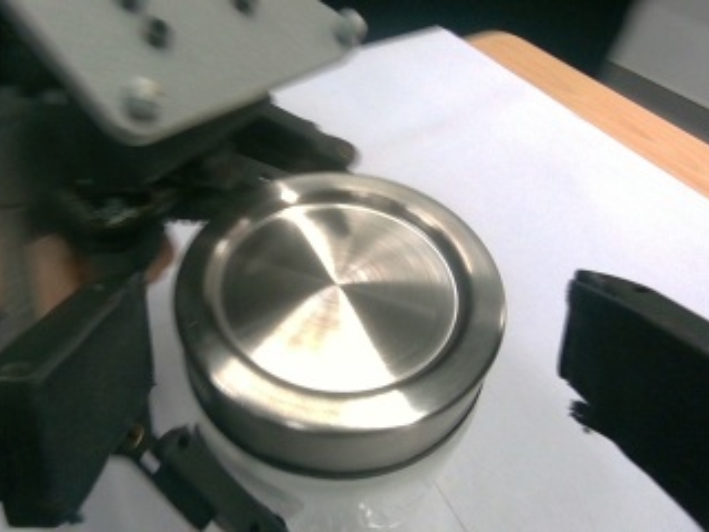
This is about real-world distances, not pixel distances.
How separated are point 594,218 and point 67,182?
1.152ft

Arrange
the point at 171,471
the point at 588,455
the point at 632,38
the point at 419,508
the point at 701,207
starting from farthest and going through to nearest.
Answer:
1. the point at 632,38
2. the point at 701,207
3. the point at 588,455
4. the point at 419,508
5. the point at 171,471

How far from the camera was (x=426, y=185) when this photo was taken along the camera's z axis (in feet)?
1.23

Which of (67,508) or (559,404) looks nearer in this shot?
(67,508)

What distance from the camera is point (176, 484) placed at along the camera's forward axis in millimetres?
116

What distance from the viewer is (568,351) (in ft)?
0.32

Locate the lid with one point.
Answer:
(342, 300)

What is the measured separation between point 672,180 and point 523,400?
24.8cm

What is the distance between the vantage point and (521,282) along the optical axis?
0.32 metres

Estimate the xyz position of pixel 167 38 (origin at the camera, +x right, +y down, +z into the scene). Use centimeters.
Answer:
(-3.3, -4.0, 8.1)

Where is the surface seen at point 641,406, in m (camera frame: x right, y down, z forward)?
(0.045, 0.022, 0.080)

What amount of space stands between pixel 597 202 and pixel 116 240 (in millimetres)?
355

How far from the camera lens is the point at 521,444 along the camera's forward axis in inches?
9.83

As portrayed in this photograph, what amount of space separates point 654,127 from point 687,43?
1533 millimetres

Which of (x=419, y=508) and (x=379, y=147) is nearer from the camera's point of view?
(x=419, y=508)

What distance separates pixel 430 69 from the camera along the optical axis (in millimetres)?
488

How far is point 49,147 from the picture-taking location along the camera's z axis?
109 millimetres

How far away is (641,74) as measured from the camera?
1802 millimetres
